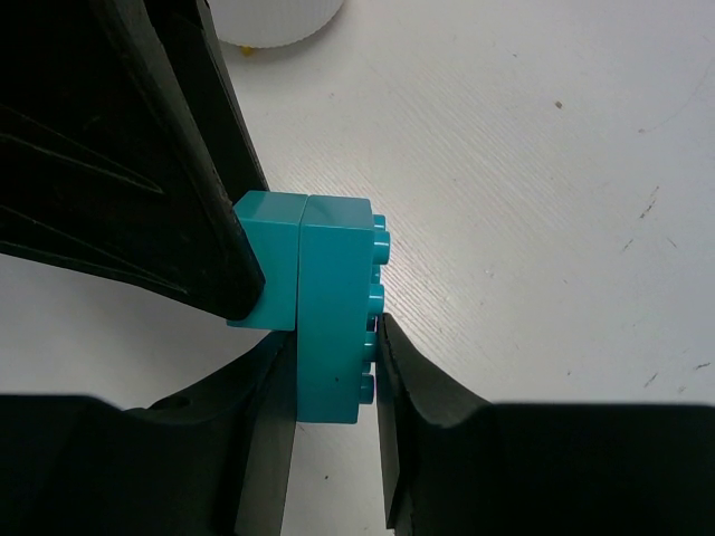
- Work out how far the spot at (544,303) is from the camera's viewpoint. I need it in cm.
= 33
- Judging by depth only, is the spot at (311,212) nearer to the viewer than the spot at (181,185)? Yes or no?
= no
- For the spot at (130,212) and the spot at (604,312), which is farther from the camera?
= spot at (604,312)
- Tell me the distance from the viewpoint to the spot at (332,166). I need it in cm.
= 33
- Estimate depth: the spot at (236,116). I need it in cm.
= 13
